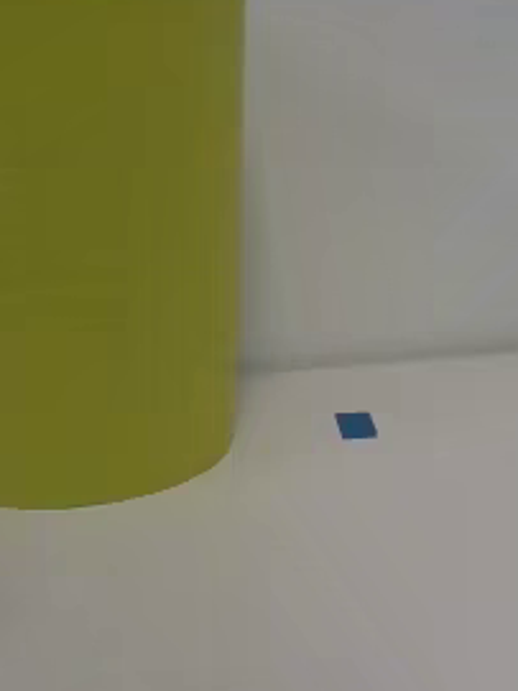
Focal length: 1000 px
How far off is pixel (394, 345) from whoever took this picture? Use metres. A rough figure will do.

0.64 metres or so.

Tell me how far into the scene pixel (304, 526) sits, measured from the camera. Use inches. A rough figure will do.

About 17 inches from the camera.

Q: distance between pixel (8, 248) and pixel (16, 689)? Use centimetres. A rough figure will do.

18 centimetres

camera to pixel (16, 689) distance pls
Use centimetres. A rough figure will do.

32 centimetres or so.

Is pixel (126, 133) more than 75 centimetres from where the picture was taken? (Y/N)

N

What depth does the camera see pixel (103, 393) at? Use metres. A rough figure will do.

Looks like 0.44 metres.

